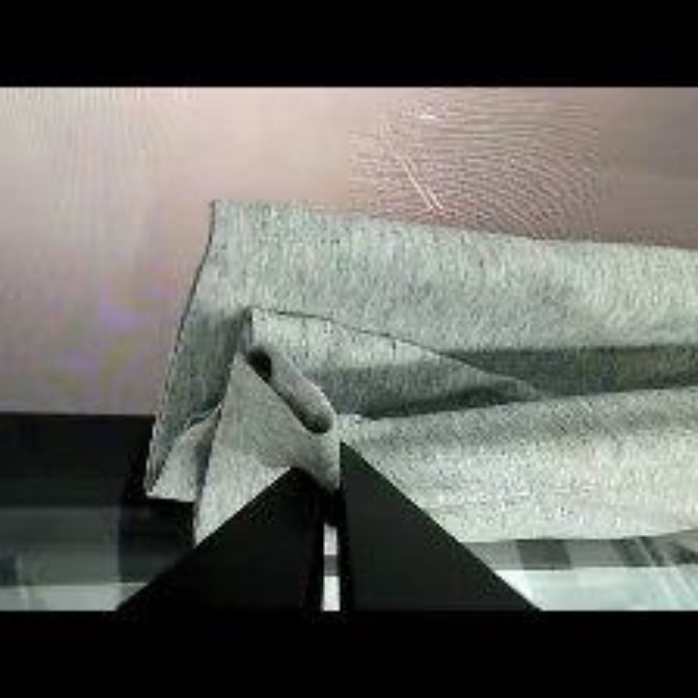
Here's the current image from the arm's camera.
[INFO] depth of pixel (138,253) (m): 0.203
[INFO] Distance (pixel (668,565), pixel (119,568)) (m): 0.227
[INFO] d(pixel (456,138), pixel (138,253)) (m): 0.090
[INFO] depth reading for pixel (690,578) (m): 0.326
